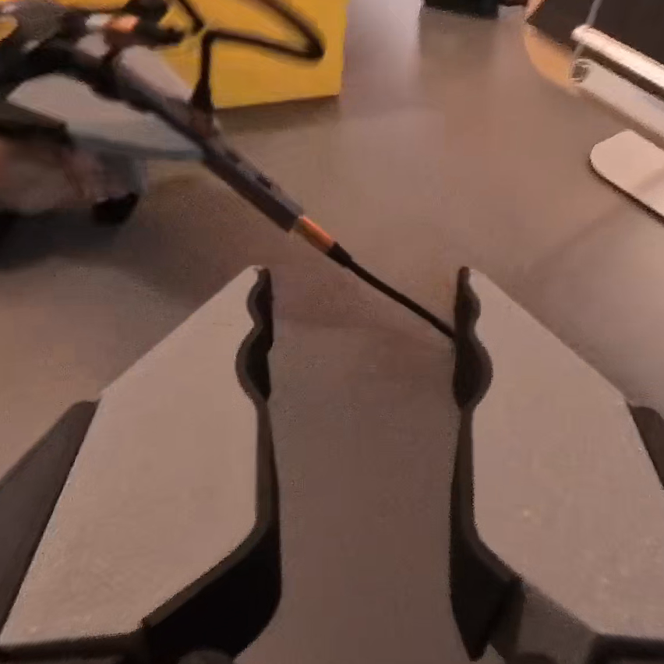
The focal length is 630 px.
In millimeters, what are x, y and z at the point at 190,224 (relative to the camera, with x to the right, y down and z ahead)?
(-94, -73, 431)

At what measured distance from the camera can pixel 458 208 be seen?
0.433 m

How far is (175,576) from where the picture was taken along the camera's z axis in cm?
6.9

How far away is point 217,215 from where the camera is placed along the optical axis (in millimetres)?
436

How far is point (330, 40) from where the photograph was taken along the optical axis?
1.560 feet

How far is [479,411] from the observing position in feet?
0.307

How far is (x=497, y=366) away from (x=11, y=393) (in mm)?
318

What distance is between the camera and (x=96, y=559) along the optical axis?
0.071 metres

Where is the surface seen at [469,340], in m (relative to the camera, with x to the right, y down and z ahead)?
(0.024, 0.001, 0.107)

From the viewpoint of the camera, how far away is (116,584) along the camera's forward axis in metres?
0.069

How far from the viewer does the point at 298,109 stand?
51.8 centimetres

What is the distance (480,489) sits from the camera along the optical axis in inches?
3.07

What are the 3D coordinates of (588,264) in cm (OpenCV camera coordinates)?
(16.6, -4.3, 39.4)
